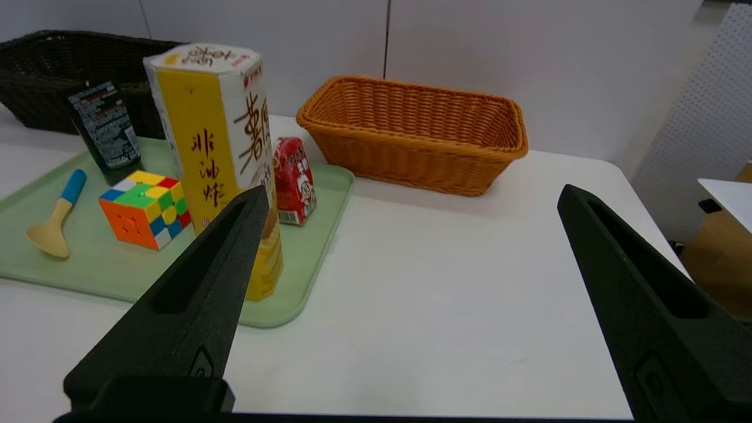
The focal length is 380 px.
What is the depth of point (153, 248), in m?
0.394
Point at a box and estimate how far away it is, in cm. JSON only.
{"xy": [204, 75], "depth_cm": 21.4}
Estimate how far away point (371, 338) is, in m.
0.334
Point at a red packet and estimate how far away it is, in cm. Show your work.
Position in the image: (294, 178)
Edges: (290, 137), (299, 225)
Size in the image = √((299 − 290)² + (225 − 137)²) = 88 px
Physical size ≈ 9.8 cm
Depth = focal length × physical size / size in the image = 380 × 9.8 / 88 = 42.3 cm
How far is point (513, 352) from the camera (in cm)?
33.3
